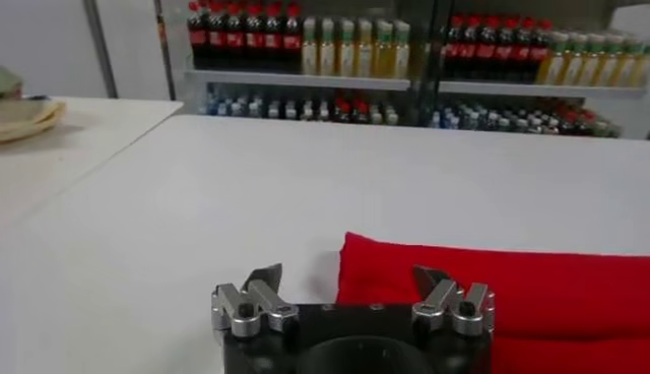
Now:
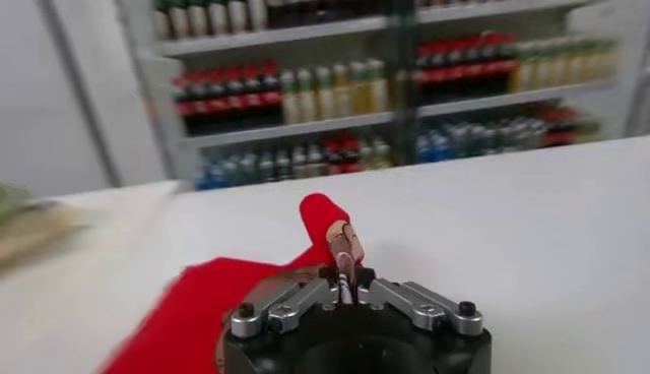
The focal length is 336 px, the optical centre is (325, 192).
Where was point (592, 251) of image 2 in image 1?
[598, 236]
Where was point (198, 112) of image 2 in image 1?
[211, 43]
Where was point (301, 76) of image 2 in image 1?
[324, 25]
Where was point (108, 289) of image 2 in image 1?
[93, 189]
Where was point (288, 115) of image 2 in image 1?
[304, 65]
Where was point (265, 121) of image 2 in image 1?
[279, 67]
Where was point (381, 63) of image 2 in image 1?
[407, 27]
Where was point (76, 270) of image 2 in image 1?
[62, 167]
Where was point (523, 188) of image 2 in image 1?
[537, 168]
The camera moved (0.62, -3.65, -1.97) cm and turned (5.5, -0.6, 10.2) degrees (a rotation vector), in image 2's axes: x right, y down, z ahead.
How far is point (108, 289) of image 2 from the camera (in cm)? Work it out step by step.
Same point in image 1: (93, 189)
Lens distortion: small
With the camera's turn undone = (93, 189) rotated by (-5.5, 0.6, -10.2) degrees = (102, 262)
Disparity in y = 262 - 289 = -27 px
Pixels from centre = 262 - 192 = 70 px
Depth = (focal length * move down - pixels from centre * move ahead) / disparity = (336 * (-3.65) - 70 * (-1.97)) / (-27) = (-1226.4 - (-137.9)) / (-27) = -1088.5 / (-27) = 40.3 cm
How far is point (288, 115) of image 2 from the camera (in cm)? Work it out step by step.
Same point in image 1: (304, 65)
Lens distortion: small
With the camera's turn undone = (304, 65) rotated by (-5.5, 0.6, -10.2) degrees = (289, 106)
Disparity in y = 106 - 115 = -9 px, too small to triangulate
Depth: about 137.5 cm
